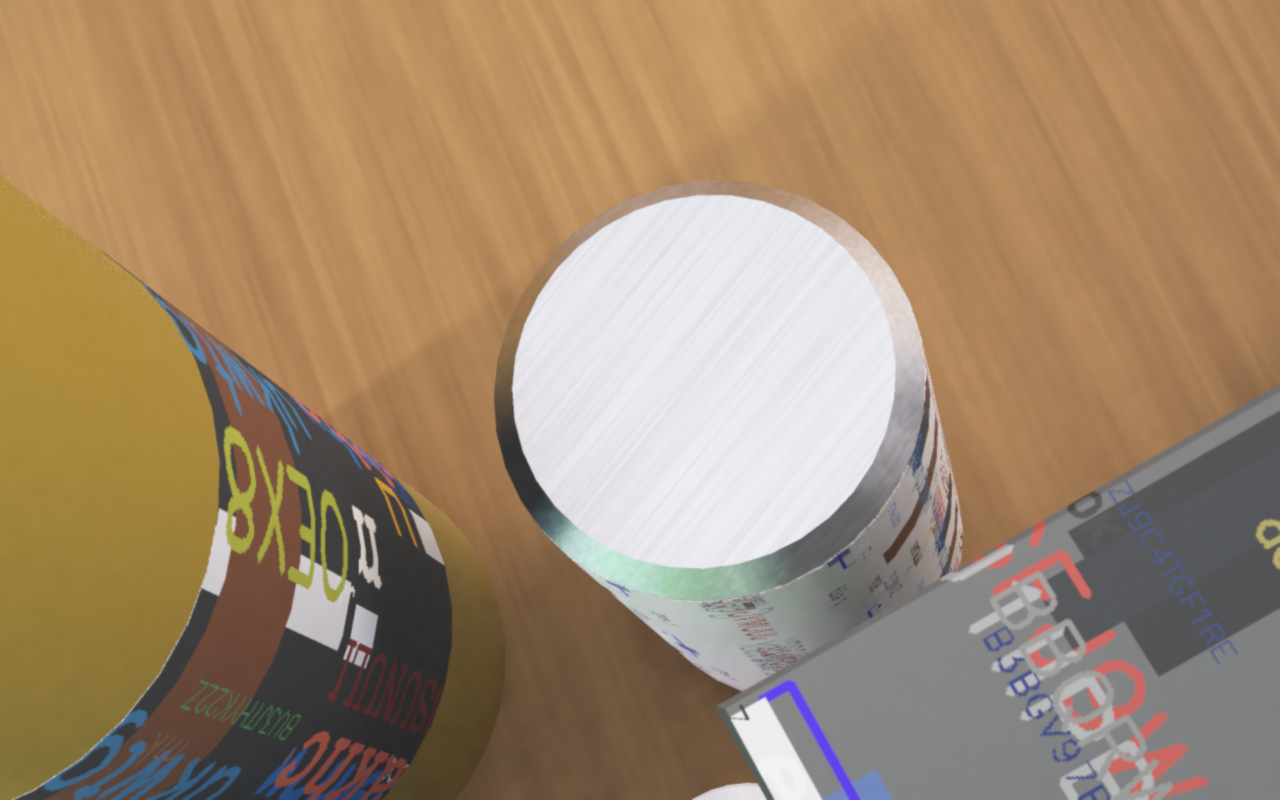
Question: quick q: the spot at (777, 546) under 5 in from the cam? Answer yes or no.
Answer: No

Question: What's the range from the camera to the can @ (729, 423)?
Answer: 12.3 in

Question: Quick one: the spot at (389, 629) or the spot at (127, 352), which is farther out from the camera?
Answer: The spot at (389, 629)

